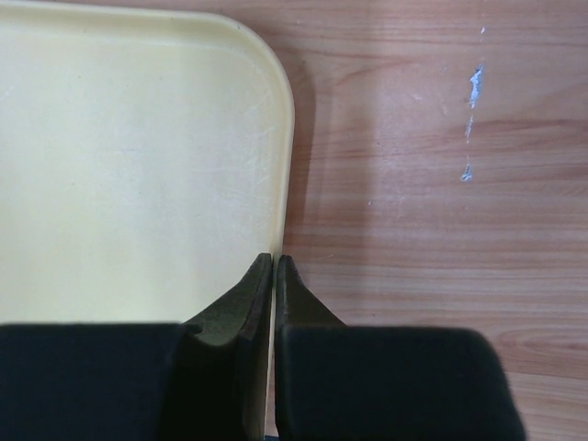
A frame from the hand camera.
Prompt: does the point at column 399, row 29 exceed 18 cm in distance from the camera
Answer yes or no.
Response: no

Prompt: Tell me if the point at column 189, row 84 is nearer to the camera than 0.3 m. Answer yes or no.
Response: yes

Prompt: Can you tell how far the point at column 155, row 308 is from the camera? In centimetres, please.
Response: About 17.4 cm.

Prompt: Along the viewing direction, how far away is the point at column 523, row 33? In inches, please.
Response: Around 4.8 in.

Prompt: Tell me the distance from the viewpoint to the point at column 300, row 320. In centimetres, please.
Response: Estimated at 8.2 cm.

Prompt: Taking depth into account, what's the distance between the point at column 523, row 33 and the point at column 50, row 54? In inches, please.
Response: ~7.2 in

